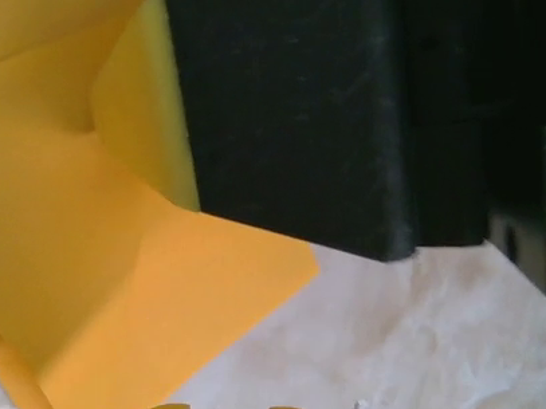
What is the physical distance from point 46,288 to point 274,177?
0.225 feet

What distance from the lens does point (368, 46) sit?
0.065 metres

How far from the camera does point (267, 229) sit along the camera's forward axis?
0.260 ft

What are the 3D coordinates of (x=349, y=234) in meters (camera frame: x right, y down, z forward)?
(0.010, 0.004, 0.073)

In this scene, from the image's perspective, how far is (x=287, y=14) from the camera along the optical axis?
0.226 ft

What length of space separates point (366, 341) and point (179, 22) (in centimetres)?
14.7

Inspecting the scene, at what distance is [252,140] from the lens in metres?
0.076

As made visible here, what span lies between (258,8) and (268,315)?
10.8cm

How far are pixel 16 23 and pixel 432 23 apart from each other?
3.40 inches

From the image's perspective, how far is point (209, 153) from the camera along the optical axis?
3.14 inches

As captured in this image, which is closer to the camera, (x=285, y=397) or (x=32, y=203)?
(x=32, y=203)

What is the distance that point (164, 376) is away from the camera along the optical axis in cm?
13.7

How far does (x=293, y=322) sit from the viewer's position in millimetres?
168

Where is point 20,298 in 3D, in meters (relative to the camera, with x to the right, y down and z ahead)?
(-0.056, 0.021, 0.111)

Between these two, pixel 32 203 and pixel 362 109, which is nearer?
pixel 362 109

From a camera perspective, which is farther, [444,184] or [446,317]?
[446,317]

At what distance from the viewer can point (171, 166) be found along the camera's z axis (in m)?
0.083
